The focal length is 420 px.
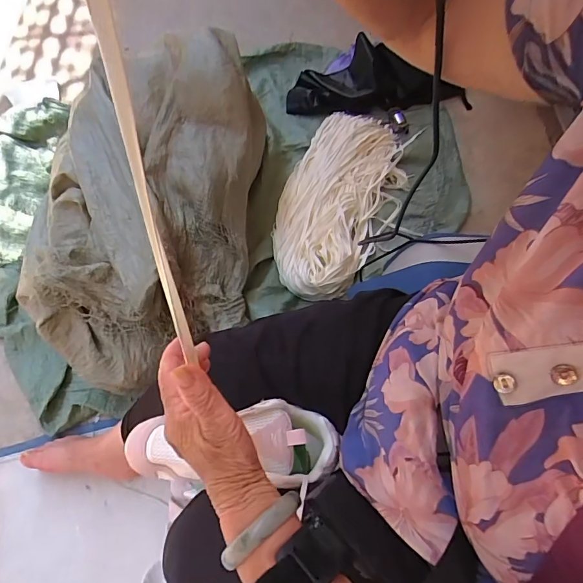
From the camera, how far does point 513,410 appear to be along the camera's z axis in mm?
248

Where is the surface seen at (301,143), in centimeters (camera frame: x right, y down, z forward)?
(2.6, -38.7, 109.0)

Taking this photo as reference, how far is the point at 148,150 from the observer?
0.813m

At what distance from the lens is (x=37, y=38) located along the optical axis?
1.354 metres

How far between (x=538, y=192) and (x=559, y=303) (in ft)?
0.249

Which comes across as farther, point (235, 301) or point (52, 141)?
point (52, 141)

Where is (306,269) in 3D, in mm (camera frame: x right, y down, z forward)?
(32, -47, 870)

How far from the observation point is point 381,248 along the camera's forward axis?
3.083 feet

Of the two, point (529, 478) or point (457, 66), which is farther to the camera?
point (457, 66)

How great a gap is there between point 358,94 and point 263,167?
1.096 ft

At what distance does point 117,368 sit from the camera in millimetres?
746

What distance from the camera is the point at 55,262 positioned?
70.8 cm

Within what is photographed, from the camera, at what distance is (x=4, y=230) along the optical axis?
3.187 ft

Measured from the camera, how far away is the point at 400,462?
37.1 cm

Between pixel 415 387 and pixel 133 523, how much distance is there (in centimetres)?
63.0

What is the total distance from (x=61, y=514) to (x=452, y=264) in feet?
2.610

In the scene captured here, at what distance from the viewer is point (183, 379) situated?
0.930ft

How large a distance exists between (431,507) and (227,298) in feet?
1.824

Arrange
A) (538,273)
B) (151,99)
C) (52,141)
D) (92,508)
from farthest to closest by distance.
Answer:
(52,141), (151,99), (92,508), (538,273)

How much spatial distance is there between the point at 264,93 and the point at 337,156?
0.375 m

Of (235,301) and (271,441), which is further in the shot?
(235,301)

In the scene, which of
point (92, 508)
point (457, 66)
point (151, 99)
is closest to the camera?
point (457, 66)

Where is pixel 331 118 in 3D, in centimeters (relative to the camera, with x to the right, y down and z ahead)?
(10.7, -45.7, 110.3)
